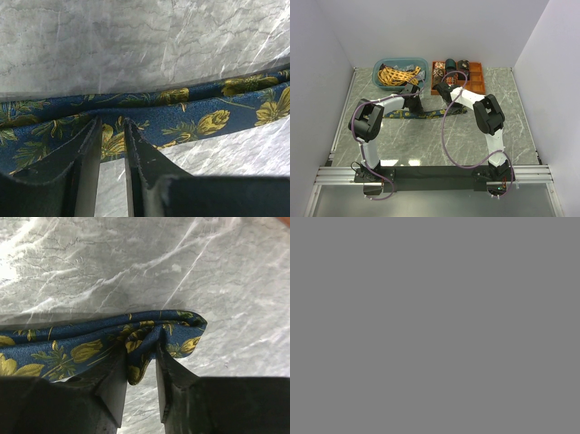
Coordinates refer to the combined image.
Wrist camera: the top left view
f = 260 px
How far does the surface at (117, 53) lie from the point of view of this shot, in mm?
I'd estimate 137 mm.

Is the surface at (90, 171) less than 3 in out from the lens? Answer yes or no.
No.

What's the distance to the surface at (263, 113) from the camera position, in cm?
The camera is 21.4 cm from the surface at (263, 113).

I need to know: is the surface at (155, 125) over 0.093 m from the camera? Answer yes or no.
Yes.

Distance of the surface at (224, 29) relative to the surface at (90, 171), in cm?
About 12.0 cm.

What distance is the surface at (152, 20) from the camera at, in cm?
Depth: 13.6 cm.

